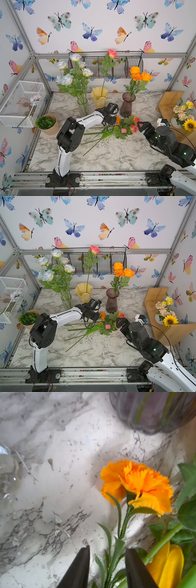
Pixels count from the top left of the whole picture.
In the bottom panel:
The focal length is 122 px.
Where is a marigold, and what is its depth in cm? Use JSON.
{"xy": [136, 484], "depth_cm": 10.7}
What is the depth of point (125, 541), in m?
0.143
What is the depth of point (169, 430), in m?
0.137
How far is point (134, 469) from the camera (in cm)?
10.8
